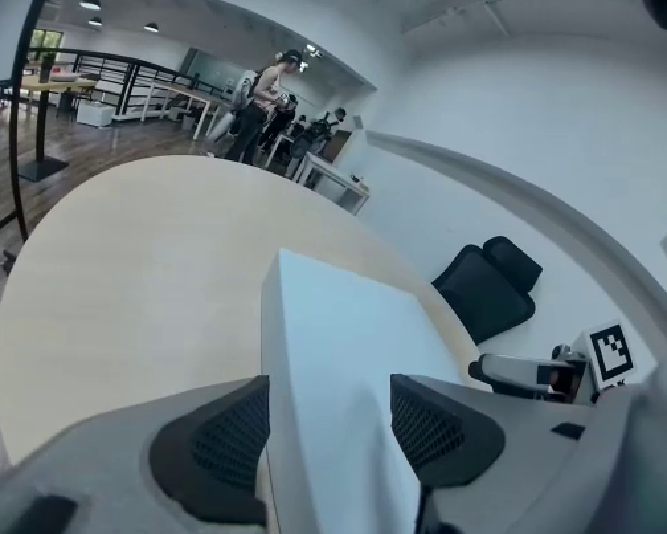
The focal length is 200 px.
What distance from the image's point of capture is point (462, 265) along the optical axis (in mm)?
1035

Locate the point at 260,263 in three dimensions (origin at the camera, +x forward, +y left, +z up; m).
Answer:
(0.273, 0.104, 0.006)

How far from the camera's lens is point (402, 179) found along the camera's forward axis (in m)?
1.909

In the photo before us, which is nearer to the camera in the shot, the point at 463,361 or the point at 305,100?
the point at 463,361

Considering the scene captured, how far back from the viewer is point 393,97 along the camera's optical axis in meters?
2.306

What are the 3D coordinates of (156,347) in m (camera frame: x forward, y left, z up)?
(0.118, 0.138, -0.062)

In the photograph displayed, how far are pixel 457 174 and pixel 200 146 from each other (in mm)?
3510

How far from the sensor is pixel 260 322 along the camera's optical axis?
19.8 centimetres

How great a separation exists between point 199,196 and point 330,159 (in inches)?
149.02

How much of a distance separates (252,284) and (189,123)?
468.8 centimetres

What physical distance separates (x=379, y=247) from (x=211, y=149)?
3.487m

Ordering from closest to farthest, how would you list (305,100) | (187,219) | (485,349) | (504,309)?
(187,219) → (504,309) → (485,349) → (305,100)

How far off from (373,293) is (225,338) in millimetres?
171

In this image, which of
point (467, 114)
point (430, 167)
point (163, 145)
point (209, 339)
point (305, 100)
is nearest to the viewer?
point (209, 339)

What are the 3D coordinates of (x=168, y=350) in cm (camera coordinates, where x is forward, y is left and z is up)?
(12.3, 13.0, -6.5)

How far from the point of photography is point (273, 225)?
380 mm

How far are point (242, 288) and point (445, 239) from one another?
1.445m

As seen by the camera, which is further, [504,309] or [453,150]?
[453,150]

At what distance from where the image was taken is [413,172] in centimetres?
180.3

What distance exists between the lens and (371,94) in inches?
100.81

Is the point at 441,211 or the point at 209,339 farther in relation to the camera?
the point at 441,211

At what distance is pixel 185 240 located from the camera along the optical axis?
0.218 meters

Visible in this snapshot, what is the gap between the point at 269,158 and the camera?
351.8cm
